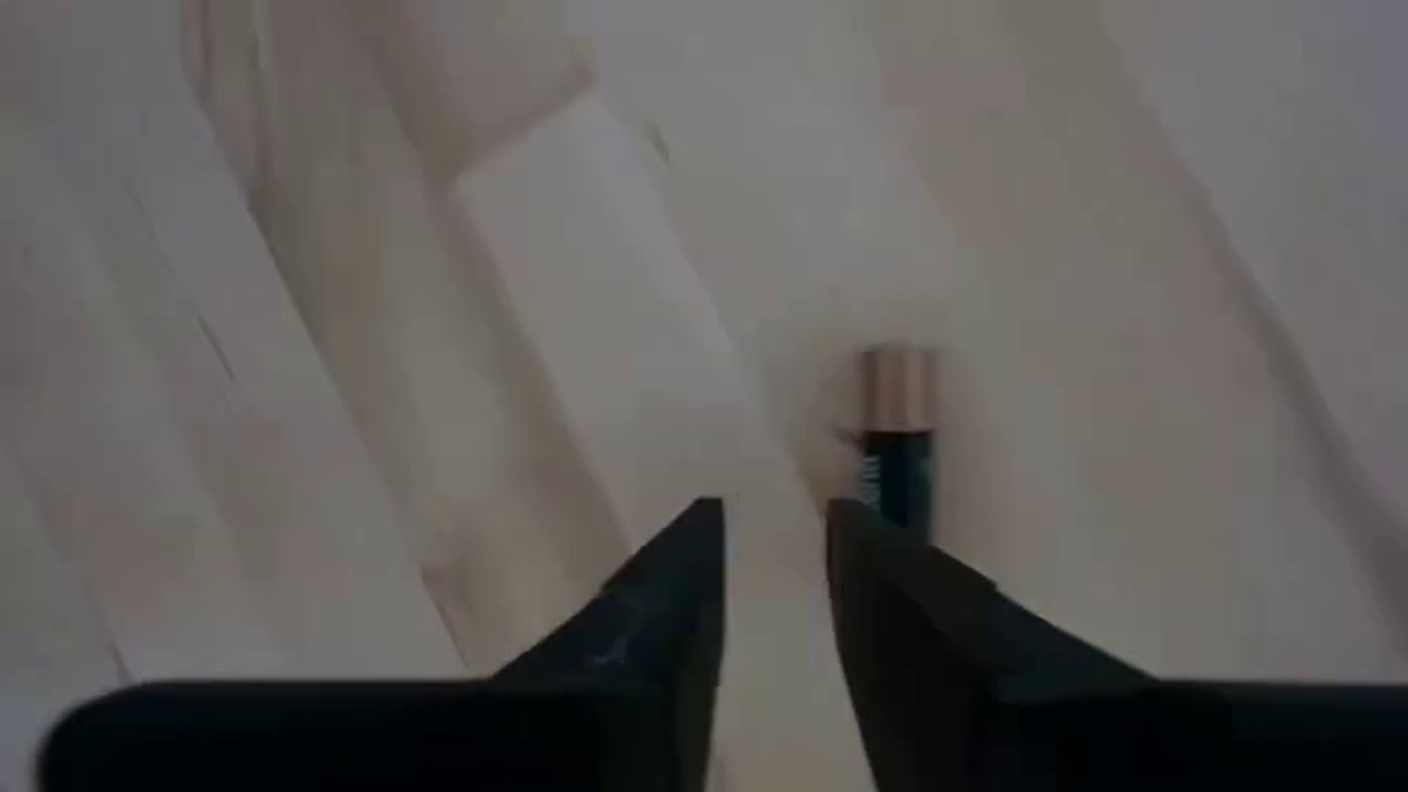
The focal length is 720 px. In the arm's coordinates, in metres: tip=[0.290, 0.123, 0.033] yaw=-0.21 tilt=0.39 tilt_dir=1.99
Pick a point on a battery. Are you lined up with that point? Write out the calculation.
Battery: at (898, 447)
Going straight down, the gripper lands at: (806, 481)
Error right in the image: about 0.019 m
Error up in the image: about 0.008 m
Image right, in the arm's axes = (cos(yaw), sin(yaw)) = (cos(-0.21), sin(-0.21)) = (0.978, -0.208)
Image up, in the arm's axes = (-sin(yaw), cos(yaw)) = (0.208, 0.978)
Move = error right * image right + error up * image up = 0.019 * (0.978, -0.208) + 0.008 * (0.208, 0.978) = (0.020, 0.004) m
Goal = tip + move = (0.290, 0.123) + (0.020, 0.004) = (0.310, 0.127) m
Distance to move = sqrt(0.020^2 + 0.004^2) = 0.02040 m
Lined up (within 0.02 m)? 0.02040 >= 0.02, so no
